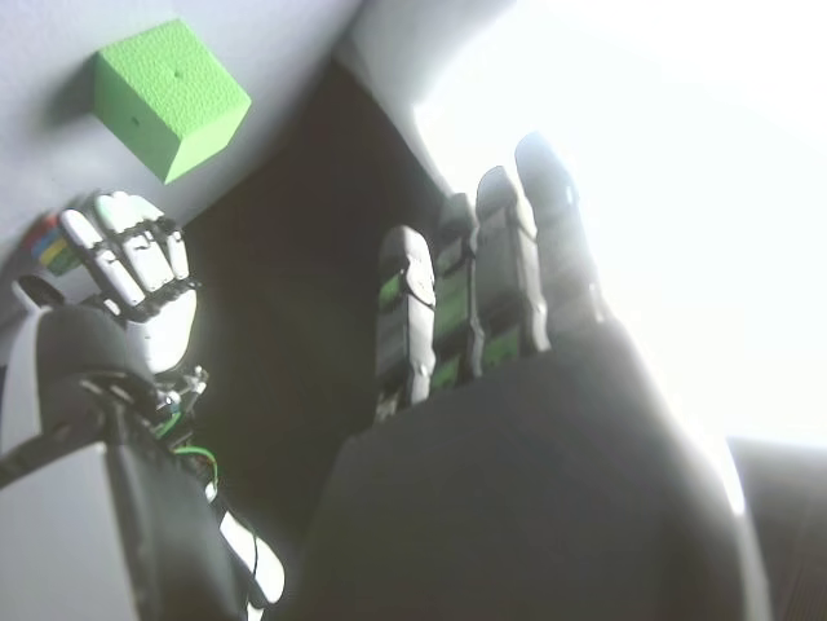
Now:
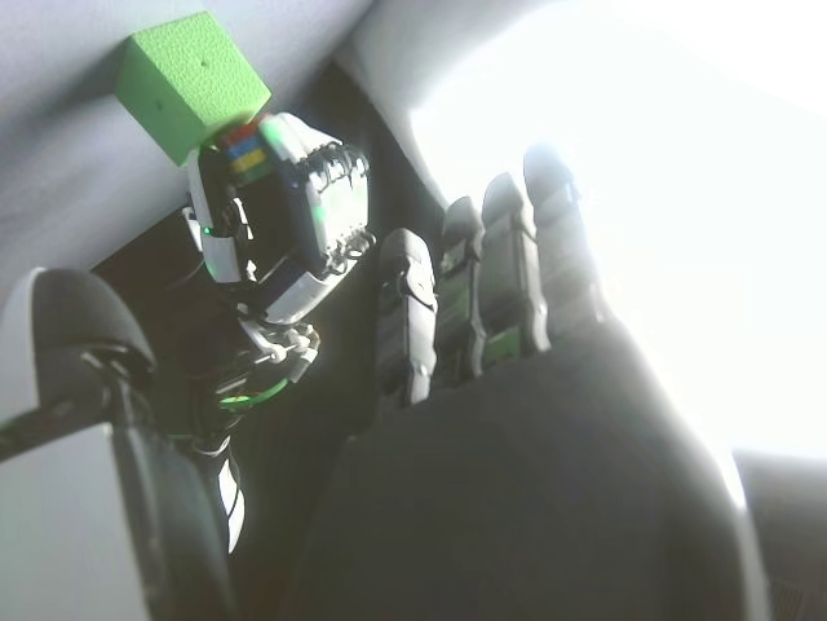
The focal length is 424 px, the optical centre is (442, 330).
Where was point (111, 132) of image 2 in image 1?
[96, 148]
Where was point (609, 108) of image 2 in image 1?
[621, 91]
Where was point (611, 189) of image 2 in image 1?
[627, 177]
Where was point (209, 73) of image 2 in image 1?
[183, 83]
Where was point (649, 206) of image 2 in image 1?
[669, 193]
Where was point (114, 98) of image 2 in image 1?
[93, 117]
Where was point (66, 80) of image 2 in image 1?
[36, 102]
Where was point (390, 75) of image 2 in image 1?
[391, 70]
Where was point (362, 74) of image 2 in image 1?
[362, 71]
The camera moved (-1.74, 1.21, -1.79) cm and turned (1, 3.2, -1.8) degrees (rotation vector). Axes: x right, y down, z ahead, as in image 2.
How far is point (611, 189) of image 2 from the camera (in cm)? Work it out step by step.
Same point in image 1: (627, 177)
Lens distortion: small
Corrected for the turn = (627, 177) rotated by (-1, -3.2, 1.8) degrees = (603, 194)
Disparity in x = 603 - 611 = -8 px, too small to triangulate
Depth by eye ~ 55.0 cm
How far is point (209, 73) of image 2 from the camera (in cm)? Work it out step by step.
Same point in image 1: (183, 83)
Lens distortion: small
Corrected for the turn = (183, 83) rotated by (-1, -3.2, 1.8) degrees = (160, 76)
Disparity in x = 160 - 209 = -49 px
Pixels from centre = 160 - 442 = -282 px
Depth = (focal length * move right - pixels from centre * move ahead) / disparity = (424 * (-1.74) - (-282) * (-1.79)) / (-49) = (-737.76 - 504.78) / (-49) = -1242.54 / (-49) = 25.4 cm
